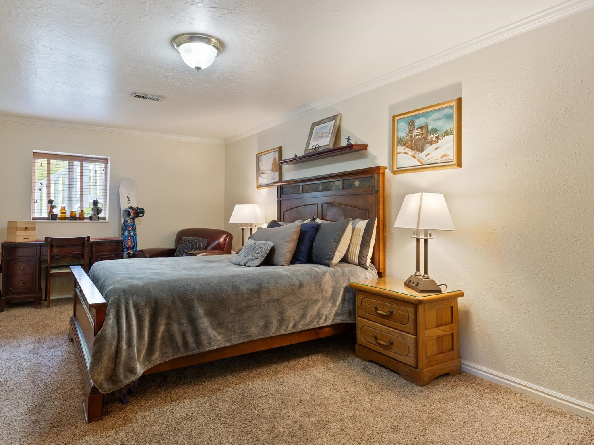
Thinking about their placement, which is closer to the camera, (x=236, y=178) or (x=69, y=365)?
(x=69, y=365)

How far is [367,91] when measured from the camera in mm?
3651

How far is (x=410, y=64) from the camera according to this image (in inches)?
125

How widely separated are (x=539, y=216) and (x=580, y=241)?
0.26 metres

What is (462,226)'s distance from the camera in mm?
2917

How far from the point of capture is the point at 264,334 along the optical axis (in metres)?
2.76

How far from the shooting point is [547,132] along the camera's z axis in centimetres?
246

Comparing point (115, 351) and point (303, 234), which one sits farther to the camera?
point (303, 234)

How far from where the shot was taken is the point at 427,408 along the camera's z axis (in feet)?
7.58

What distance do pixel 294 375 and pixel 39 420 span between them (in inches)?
60.5

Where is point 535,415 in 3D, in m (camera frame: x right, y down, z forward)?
(1.35, 1.09, 2.30)

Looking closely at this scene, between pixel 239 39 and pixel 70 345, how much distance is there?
2838 mm

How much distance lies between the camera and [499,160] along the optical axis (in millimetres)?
2692

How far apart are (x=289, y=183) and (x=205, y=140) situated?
227 cm

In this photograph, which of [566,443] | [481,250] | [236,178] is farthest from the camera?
[236,178]

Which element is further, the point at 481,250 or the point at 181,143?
the point at 181,143

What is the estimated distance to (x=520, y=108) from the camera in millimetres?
2582

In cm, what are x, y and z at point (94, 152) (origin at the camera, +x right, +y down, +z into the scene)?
(-281, -97, 526)

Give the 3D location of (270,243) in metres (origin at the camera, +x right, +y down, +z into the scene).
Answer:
(-0.24, 0.18, 3.39)

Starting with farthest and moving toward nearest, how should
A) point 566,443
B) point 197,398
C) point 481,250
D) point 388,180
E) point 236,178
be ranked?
point 236,178 > point 388,180 > point 481,250 > point 197,398 > point 566,443

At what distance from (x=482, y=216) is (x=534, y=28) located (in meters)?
1.23

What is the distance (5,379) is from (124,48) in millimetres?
2464

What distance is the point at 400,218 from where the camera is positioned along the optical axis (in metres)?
2.88
